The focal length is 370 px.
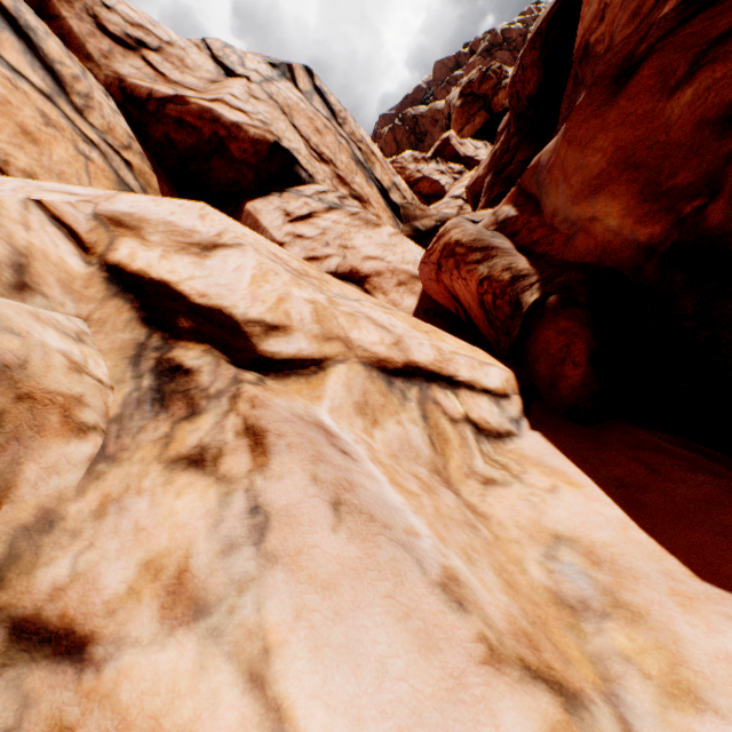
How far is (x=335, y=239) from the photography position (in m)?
12.3

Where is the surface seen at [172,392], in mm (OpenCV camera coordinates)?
(-2175, 301, 4105)

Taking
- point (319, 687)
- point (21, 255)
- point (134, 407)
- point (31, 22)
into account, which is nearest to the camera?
point (319, 687)

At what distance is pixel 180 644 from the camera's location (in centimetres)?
215

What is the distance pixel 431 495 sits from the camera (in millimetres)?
3500

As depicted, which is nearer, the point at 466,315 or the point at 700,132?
the point at 700,132

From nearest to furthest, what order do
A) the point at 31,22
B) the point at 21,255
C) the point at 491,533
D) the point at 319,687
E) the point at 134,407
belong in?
the point at 319,687, the point at 491,533, the point at 134,407, the point at 21,255, the point at 31,22

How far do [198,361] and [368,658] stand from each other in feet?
12.0

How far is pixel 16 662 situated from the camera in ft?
6.88

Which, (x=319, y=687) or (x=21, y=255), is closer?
(x=319, y=687)

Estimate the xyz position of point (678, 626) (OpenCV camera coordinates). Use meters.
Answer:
(2.00, 1.66, 2.34)

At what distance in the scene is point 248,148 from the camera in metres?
13.5

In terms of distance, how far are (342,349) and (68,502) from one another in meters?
3.29

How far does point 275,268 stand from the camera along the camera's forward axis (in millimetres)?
6523

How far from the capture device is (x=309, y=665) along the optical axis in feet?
6.55

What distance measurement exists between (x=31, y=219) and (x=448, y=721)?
23.0 ft

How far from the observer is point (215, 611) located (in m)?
2.28

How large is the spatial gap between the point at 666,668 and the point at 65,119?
1427cm

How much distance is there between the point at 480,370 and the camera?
586cm

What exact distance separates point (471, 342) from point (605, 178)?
4533 mm

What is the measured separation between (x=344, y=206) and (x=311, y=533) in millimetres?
13353

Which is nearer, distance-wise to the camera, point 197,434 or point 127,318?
point 197,434

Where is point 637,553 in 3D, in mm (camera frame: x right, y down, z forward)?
(2169, 1493, 2922)
